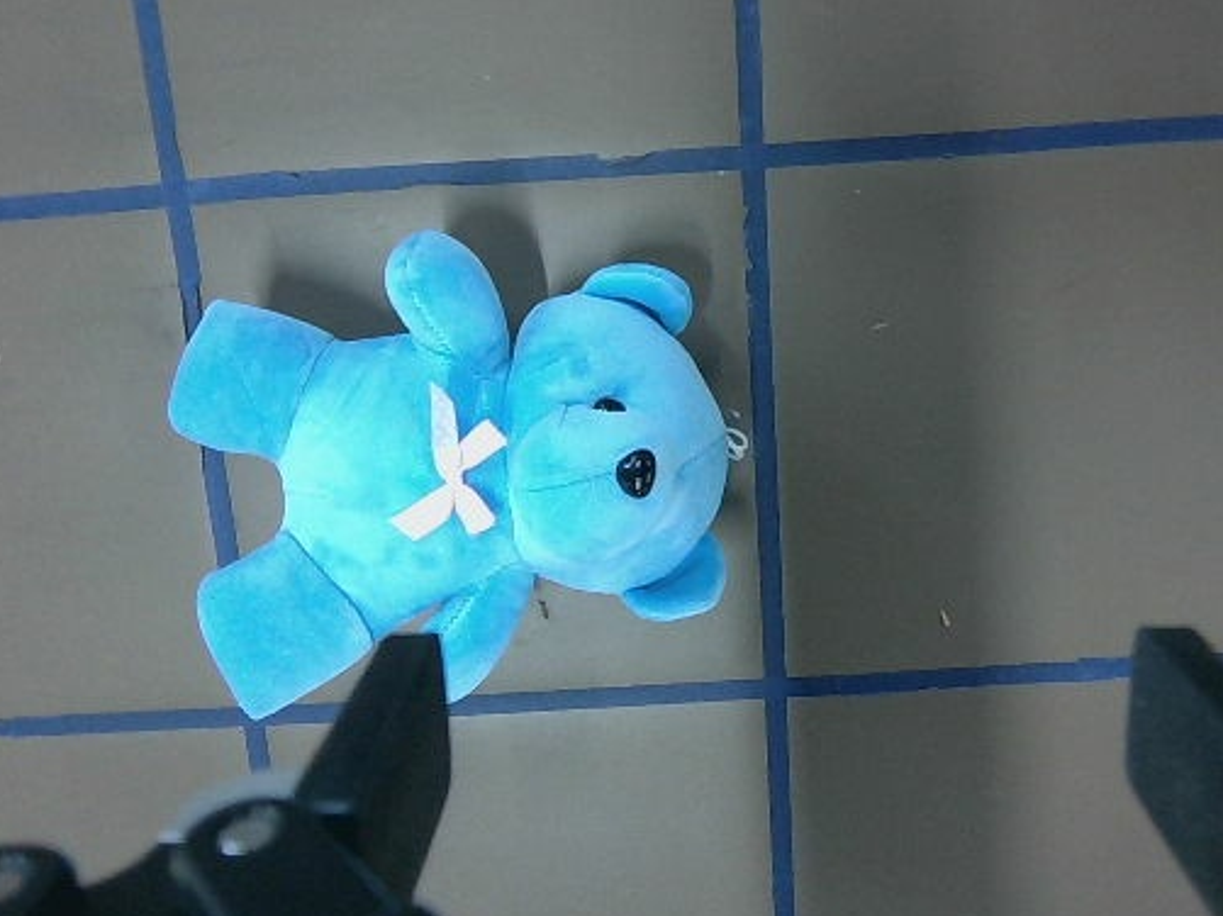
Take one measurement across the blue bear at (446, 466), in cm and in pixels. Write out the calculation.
Real size ≈ 15.1 cm
Edge pixels: (385, 266), (503, 648)
Apparent size = √((503 - 385)² + (648 - 266)²) = 400 px
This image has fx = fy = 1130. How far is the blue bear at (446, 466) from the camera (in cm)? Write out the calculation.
Depth = focal length · real size / apparent size = 1130 · 15.1 / 400 = 42.7 cm
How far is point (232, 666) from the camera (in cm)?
40.5
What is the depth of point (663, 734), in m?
0.494
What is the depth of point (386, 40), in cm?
45.2
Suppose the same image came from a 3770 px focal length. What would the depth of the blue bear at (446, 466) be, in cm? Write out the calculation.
Depth = focal length · real size / apparent size = 3770 · 15.1 / 400 = 142.3 cm
